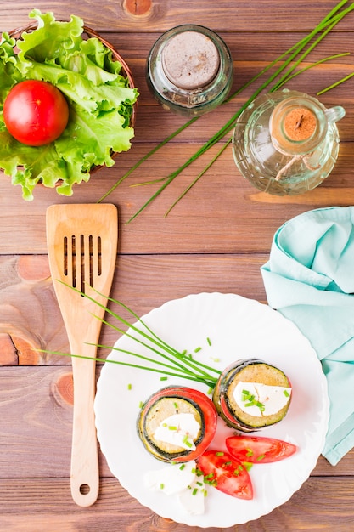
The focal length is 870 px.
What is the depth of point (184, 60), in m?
0.801
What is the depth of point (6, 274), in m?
0.868
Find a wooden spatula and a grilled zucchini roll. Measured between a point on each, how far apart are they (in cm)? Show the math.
Wooden spatula: pixel (82, 273), depth ≈ 86.3 cm
Grilled zucchini roll: pixel (177, 424), depth ≈ 81.1 cm
Difference across the image ≈ 17.0 cm
Depth difference = 86.3 - 81.1 = 5.2 cm
Straight-line distance = √(difference across the image² + depth difference²) = √(17.0² + 5.2²) = 17.8 cm
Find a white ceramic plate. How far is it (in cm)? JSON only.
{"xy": [227, 346], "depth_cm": 85.3}
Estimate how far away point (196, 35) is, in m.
0.807
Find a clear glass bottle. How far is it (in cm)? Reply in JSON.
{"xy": [286, 142], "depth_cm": 76.7}
